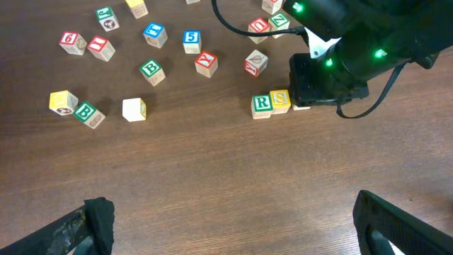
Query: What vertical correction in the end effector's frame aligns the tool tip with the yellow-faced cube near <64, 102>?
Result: Down by 5.8 cm.
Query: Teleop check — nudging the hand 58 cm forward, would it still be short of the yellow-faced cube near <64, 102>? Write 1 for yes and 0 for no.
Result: 0
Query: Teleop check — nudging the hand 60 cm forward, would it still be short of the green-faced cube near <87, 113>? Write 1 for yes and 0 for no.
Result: 0
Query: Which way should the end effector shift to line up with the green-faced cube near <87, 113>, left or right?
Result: Left.
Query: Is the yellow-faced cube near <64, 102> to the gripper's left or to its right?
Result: Left.
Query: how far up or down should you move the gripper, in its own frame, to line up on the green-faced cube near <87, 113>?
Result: Down by 7.3 cm.
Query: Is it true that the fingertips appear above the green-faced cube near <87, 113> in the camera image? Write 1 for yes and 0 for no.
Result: 0.
